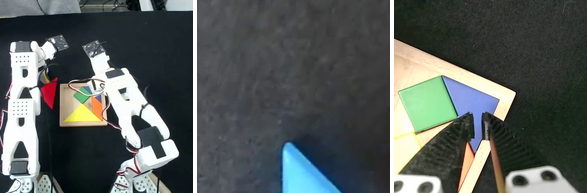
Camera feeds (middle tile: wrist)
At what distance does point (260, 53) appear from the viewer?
10.8cm

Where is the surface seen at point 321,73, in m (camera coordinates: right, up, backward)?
(0.006, 0.005, -0.107)

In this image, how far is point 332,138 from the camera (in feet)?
0.364

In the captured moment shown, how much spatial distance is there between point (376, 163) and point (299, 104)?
24 millimetres

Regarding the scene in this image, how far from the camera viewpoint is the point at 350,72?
0.107 m

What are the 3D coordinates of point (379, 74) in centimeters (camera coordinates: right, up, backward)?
(1.9, 0.5, -10.6)

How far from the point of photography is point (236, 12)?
10.6 cm

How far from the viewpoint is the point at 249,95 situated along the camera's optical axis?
111 mm

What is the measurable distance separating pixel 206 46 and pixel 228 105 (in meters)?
0.015

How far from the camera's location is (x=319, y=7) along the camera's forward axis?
0.104m

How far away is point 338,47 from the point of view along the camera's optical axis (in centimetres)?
10.6

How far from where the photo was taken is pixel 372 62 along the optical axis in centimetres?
10.6

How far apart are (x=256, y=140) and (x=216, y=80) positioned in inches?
0.71

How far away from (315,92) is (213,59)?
2.6 cm

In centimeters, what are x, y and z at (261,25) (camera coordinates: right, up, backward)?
(-0.7, 1.6, -10.6)

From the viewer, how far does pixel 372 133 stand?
10.9 cm

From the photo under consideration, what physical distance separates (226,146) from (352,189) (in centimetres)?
3.4
